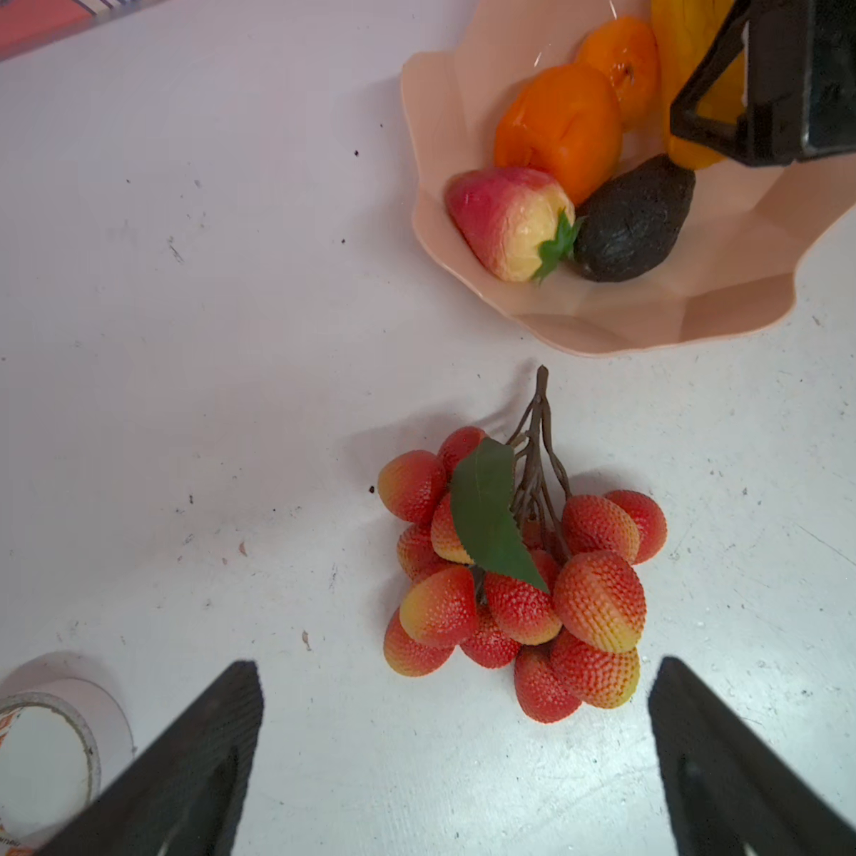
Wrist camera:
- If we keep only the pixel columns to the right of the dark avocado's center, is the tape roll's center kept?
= no
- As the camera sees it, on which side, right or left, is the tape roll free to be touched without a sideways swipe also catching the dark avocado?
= left
